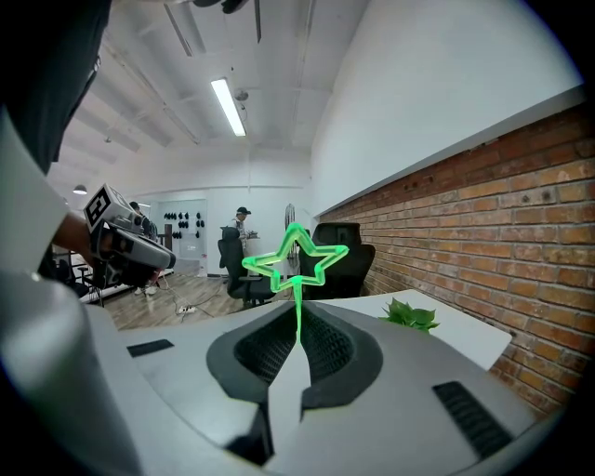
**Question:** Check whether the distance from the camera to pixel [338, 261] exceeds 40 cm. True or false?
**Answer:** True

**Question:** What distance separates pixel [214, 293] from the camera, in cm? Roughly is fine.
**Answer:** Roughly 229 cm

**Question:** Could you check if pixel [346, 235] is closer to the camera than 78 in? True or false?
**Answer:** True

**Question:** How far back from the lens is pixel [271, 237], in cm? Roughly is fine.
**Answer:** Roughly 324 cm

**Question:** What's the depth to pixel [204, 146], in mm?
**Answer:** Roughly 3001 mm

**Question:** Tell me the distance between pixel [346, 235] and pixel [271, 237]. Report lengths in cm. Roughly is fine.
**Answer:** Roughly 257 cm

